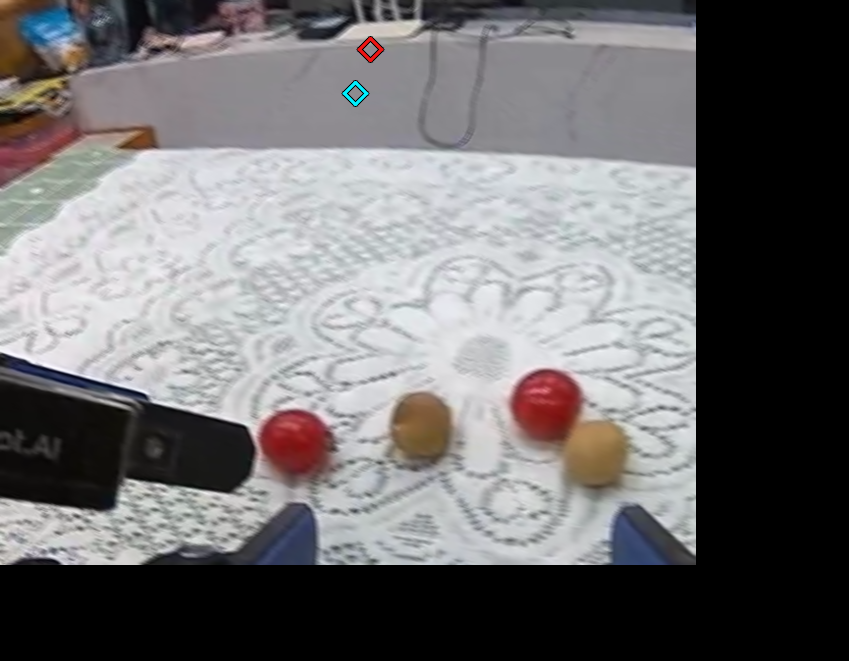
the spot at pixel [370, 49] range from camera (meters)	1.68
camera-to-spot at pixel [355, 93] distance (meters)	1.75
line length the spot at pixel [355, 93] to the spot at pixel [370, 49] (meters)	0.12
